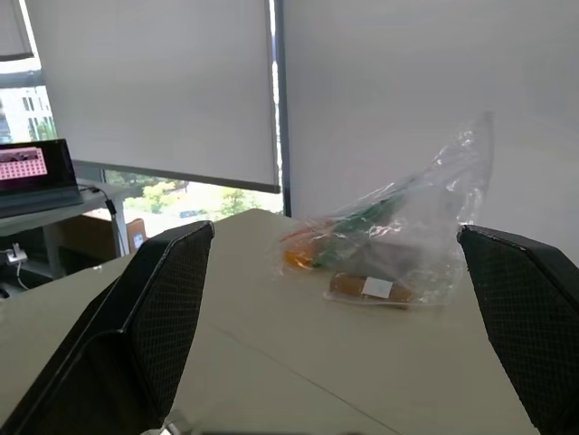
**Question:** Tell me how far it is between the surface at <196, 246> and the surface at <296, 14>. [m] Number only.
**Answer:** 0.958

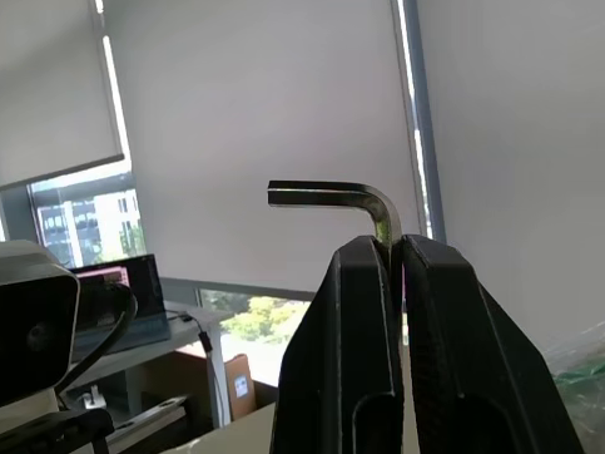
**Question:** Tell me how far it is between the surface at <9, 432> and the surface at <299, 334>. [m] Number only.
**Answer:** 0.131

